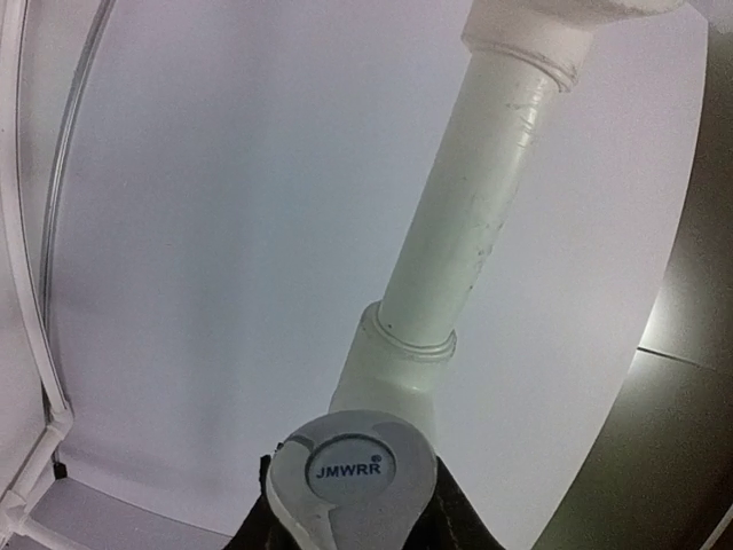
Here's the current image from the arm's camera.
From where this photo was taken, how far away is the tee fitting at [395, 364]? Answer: 12.3 cm
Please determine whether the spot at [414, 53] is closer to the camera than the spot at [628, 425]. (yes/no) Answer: yes
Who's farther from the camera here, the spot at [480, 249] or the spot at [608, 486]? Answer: the spot at [608, 486]
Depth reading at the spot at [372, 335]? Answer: 12.7 cm
